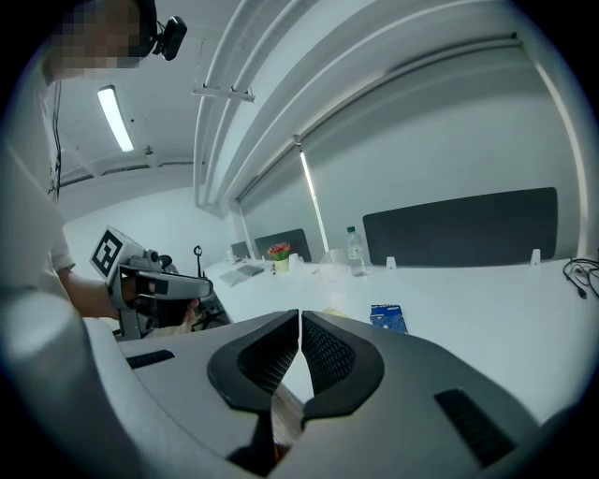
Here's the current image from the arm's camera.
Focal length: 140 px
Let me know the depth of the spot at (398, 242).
49.9 cm

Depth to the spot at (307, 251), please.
91.7 cm

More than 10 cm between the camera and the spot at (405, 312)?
yes

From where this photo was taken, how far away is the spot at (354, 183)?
85.3 cm

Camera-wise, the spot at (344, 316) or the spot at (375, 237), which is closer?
the spot at (344, 316)

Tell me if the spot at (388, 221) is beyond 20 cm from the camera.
yes

